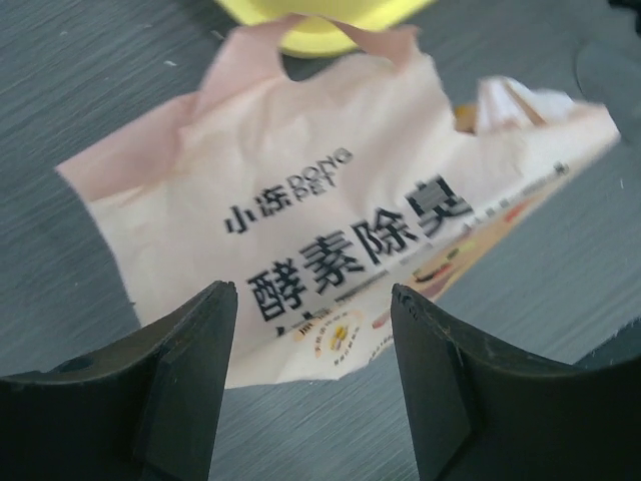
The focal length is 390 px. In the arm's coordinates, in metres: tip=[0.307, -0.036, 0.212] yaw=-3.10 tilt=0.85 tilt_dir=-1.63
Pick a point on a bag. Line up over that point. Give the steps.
Bag: pixel (316, 190)
Spot straight below the gripper: (307, 283)
Gap right in the image ≈ 0.006 m
Gap up in the image ≈ 0.041 m
Image right, in the arm's axes = (cos(yaw), sin(yaw)) = (cos(-3.10), sin(-3.10)) = (-0.999, -0.042)
Image up, in the arm's axes = (-sin(yaw), cos(yaw)) = (0.042, -0.999)
Move = gap right × image right + gap up × image up = 0.006 × (-0.999, -0.042) + 0.041 × (0.042, -0.999) = (-0.004, -0.041) m
Target = tip + move = (0.307, -0.036) + (-0.004, -0.041) = (0.303, -0.077) m
Length of the move = √((-0.004)² + (-0.041)²) = 0.041 m
Lined up before the move (within 0.02 m)? 0.041 ≥ 0.02, so no
